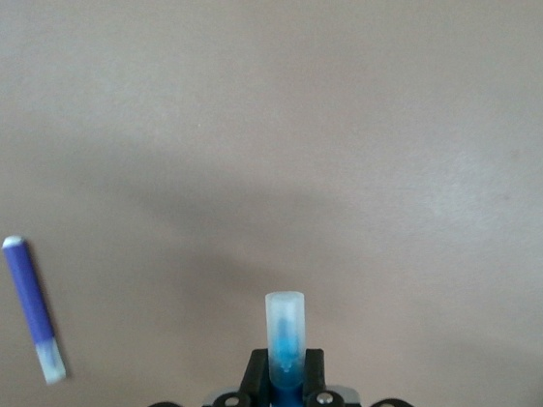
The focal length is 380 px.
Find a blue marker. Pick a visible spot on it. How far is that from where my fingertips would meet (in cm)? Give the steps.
Where the fingertips would meet: pixel (287, 369), depth ≈ 16.4 cm
Blue marker: pixel (14, 247), depth ≈ 32.4 cm
Ahead = object depth - fingertip depth = 32.4 - 16.4 = 16.0 cm
Right of the fingertips ≈ -25.0 cm
Down from the fingertips ≈ -4.8 cm
Distance = sqrt(ahead^2 + right^2 + down^2) = sqrt(16.0^2 + (-25.0)^2 + (-4.8)^2) = 30.1 cm
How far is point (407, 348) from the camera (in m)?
0.32
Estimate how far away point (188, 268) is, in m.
0.33
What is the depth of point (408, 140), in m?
0.30
